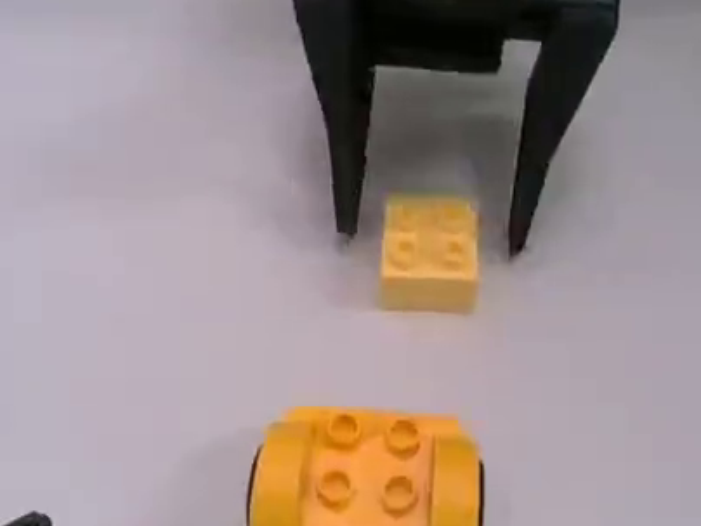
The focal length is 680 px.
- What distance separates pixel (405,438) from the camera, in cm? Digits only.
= 17.6
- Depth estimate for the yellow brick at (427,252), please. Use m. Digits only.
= 0.227
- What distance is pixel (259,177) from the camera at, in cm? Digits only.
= 27.8
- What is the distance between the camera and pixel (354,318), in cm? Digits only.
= 23.3
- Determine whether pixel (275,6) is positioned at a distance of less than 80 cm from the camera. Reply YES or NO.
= YES.
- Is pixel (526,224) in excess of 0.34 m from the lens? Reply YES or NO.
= NO.
